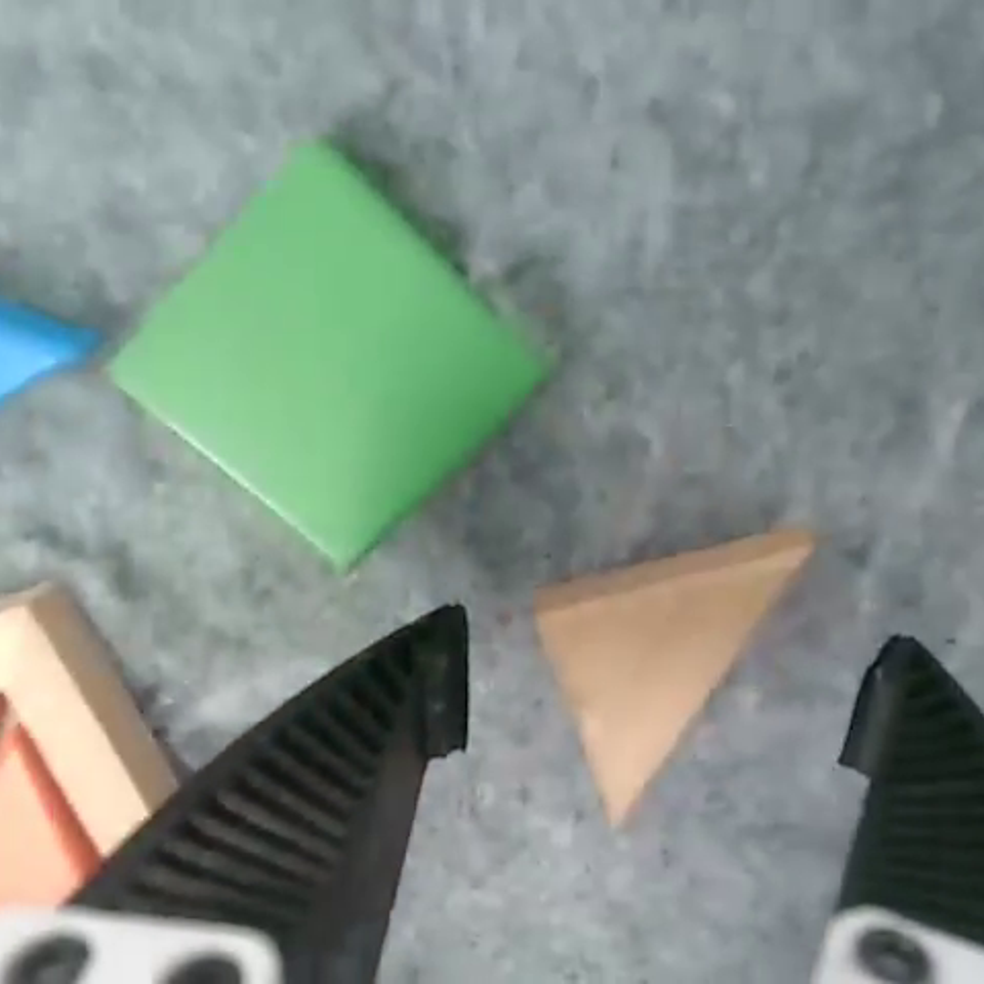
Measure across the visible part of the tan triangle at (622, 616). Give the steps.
Physical size ≈ 2.4 cm
Edges: (570, 580), (718, 683)
Size in pixels = sqrt((718 - 570)^2 + (683 - 580)^2) = 180 px
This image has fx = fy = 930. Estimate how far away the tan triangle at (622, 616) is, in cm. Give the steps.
Depth = focal length * physical size / size in pixels = 930 * 2.4 / 180 = 12.4 cm
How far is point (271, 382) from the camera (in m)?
0.113
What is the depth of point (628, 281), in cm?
11.4
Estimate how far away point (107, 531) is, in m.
0.127
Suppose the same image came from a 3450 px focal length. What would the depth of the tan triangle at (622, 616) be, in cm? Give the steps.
Depth = focal length * physical size / size in pixels = 3450 * 2.4 / 180 = 46.0 cm
